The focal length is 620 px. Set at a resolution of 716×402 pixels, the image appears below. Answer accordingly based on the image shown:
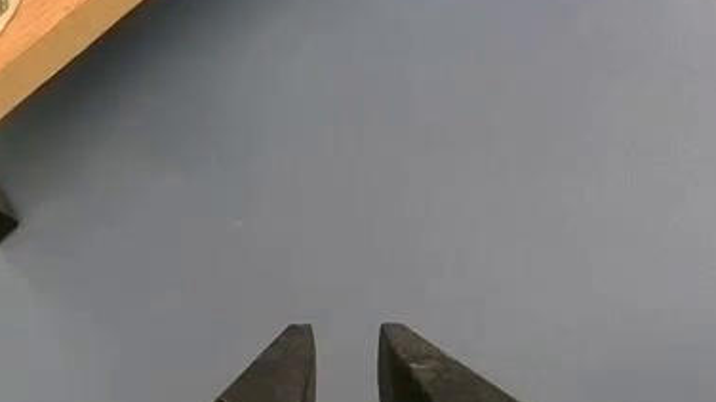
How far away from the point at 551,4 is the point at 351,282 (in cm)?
9.9

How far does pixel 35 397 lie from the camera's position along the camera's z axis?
16.3cm

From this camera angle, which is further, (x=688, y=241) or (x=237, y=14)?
(x=237, y=14)

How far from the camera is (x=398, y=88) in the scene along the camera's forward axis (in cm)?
18.5

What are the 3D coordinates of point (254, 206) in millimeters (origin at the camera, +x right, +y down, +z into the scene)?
(-30, 2, 177)

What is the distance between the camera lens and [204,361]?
0.516 feet

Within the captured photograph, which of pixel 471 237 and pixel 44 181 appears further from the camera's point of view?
pixel 44 181

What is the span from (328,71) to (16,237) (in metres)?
0.114

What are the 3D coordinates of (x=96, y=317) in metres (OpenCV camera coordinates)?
(-0.076, 0.033, 0.171)

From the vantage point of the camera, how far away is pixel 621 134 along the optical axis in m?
0.162

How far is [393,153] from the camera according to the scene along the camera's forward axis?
174 millimetres

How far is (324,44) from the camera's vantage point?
199 millimetres

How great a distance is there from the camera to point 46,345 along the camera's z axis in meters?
0.170

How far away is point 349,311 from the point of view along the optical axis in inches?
6.10

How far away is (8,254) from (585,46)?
0.602 feet

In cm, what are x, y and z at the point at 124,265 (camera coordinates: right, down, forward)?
(-6.9, 1.9, 17.7)

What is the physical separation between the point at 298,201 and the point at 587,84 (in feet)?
0.270

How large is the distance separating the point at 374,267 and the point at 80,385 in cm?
8.7

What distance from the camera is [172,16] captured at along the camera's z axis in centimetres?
22.5

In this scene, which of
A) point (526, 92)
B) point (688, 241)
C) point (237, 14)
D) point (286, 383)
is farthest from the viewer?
point (237, 14)

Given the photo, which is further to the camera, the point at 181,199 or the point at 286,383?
the point at 181,199

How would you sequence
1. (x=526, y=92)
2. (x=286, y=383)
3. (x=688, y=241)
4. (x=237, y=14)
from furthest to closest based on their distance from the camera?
(x=237, y=14) → (x=526, y=92) → (x=688, y=241) → (x=286, y=383)

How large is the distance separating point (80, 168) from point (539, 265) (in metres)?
0.146
